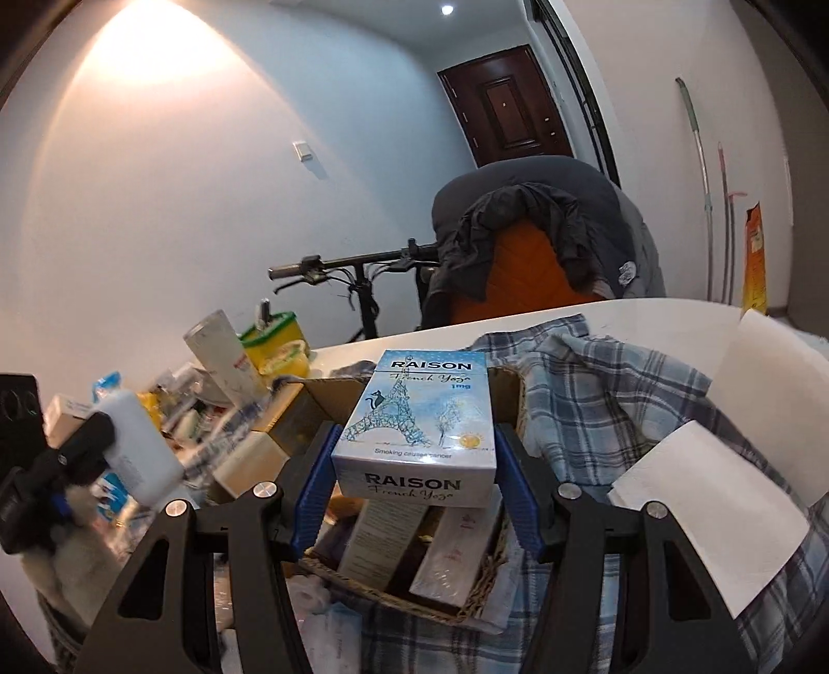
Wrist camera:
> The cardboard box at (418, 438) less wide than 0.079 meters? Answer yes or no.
Yes.
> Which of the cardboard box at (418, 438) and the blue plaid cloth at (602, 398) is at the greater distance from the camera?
The blue plaid cloth.
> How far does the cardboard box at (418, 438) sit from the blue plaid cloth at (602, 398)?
221 millimeters.
